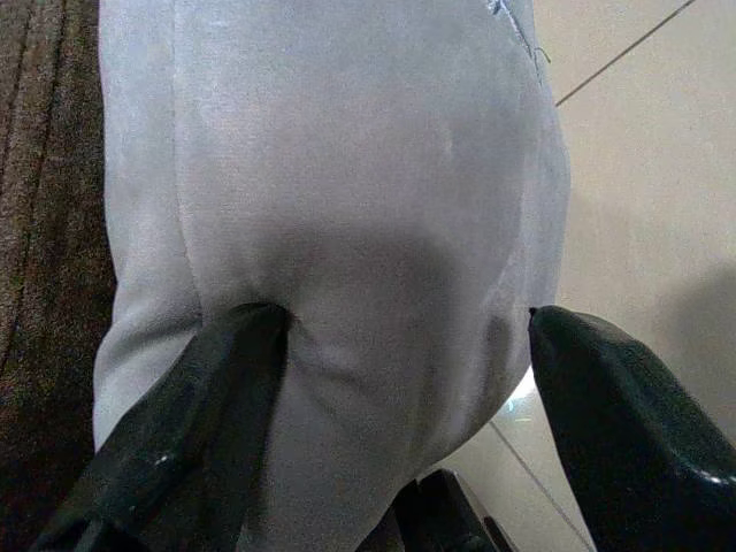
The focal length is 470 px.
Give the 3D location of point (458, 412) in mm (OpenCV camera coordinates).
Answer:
(23, 36, 125)

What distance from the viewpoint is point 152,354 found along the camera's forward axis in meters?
0.10

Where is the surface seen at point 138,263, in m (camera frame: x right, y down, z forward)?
(-0.049, -0.003, 0.097)

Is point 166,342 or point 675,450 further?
point 166,342

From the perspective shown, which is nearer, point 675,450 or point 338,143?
point 675,450

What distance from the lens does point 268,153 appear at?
0.09m

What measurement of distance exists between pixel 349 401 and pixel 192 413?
40 millimetres

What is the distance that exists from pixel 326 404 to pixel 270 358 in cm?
1.6

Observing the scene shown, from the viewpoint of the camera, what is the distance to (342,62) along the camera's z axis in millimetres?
88

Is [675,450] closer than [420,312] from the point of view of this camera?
Yes

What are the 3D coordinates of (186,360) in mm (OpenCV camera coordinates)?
(-30, 13, 75)

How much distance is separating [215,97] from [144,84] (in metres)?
0.02

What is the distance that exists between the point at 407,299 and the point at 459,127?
0.04 m

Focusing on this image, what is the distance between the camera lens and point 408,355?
3.97 inches

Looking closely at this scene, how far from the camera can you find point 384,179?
8.8 cm

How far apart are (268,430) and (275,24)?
7.9 centimetres

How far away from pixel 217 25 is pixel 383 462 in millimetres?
96

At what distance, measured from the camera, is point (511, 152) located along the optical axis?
0.12 metres

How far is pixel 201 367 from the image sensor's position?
72 millimetres

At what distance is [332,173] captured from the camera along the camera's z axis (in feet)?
0.28

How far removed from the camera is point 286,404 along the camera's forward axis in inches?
3.85
